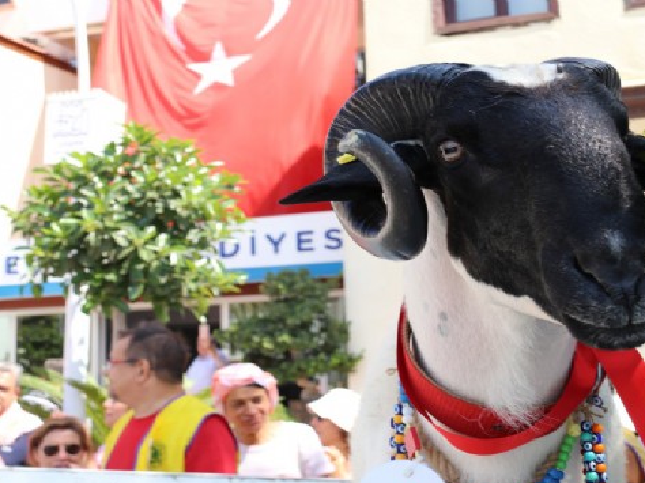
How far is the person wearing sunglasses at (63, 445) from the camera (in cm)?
395.1
